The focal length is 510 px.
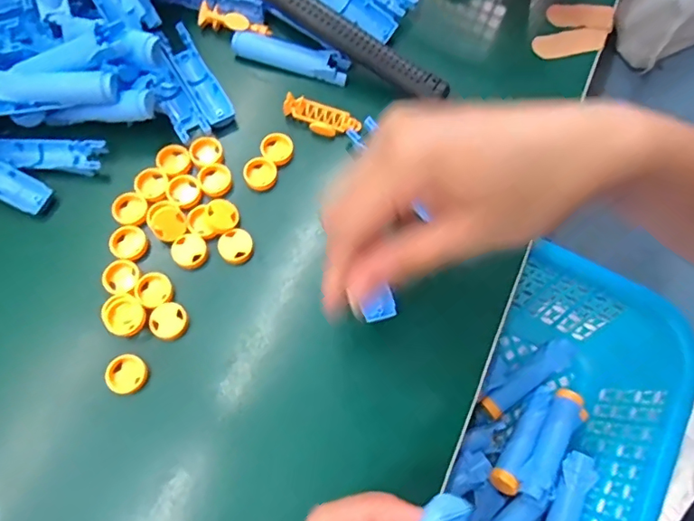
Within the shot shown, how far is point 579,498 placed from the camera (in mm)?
323

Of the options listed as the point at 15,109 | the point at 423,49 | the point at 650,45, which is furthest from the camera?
the point at 650,45

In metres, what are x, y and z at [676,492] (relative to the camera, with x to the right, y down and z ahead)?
(0.206, 0.145, 0.317)

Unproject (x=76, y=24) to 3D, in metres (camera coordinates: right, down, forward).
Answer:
(-0.158, -0.137, 0.295)

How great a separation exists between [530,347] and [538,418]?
0.196ft

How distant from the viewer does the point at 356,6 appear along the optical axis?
13.34 inches

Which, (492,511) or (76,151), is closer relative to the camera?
(76,151)

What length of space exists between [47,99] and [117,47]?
50mm

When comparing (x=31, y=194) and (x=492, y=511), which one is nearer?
(x=31, y=194)

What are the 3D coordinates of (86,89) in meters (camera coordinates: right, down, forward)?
(-0.144, -0.094, 0.280)

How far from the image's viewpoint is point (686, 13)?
1194 millimetres

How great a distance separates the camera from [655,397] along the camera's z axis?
0.329 metres

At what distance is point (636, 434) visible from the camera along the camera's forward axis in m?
0.326

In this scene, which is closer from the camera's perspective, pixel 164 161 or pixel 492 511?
pixel 164 161

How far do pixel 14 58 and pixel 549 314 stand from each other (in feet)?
1.301

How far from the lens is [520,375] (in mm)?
372

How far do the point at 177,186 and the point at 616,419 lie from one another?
1.078 ft

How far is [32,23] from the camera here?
303 mm

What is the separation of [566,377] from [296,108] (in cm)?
28.5

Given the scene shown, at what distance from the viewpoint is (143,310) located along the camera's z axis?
0.273 m

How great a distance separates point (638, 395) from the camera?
0.343 m

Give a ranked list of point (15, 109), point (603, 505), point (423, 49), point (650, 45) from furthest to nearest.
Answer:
1. point (650, 45)
2. point (423, 49)
3. point (603, 505)
4. point (15, 109)

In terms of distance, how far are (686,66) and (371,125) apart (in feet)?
4.217
